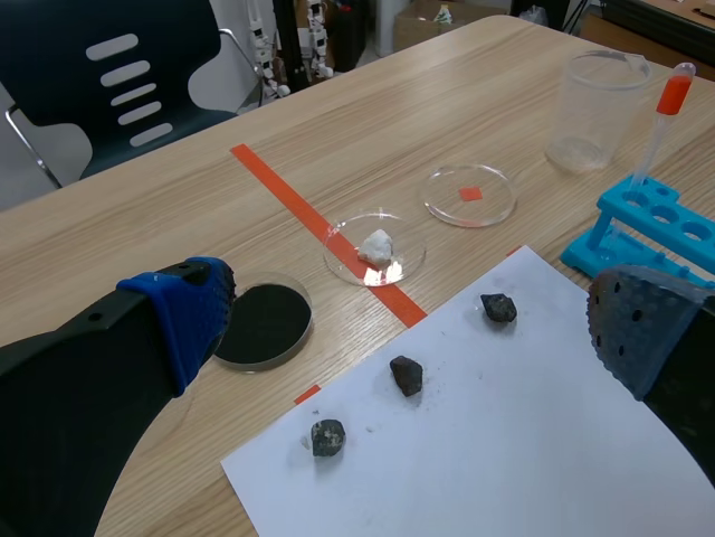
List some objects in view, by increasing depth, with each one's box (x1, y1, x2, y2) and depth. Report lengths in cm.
dark gray rock: [312, 420, 345, 456], 26.7 cm
white paper sheet: [222, 248, 715, 537], 29.3 cm
dark gray rock: [390, 356, 422, 397], 29.7 cm
blue test tube rack: [561, 177, 715, 289], 31.5 cm
dark gray rock: [480, 293, 517, 322], 32.9 cm
petri dish with black powder: [216, 273, 312, 373], 34.8 cm
white rock: [359, 229, 392, 266], 38.1 cm
clear glass petri dish: [324, 208, 427, 286], 39.4 cm
clear plastic beaker: [546, 50, 651, 172], 39.8 cm
clear glass petri dish: [419, 164, 516, 228], 43.7 cm
black plastic chair: [0, 0, 258, 188], 94.5 cm

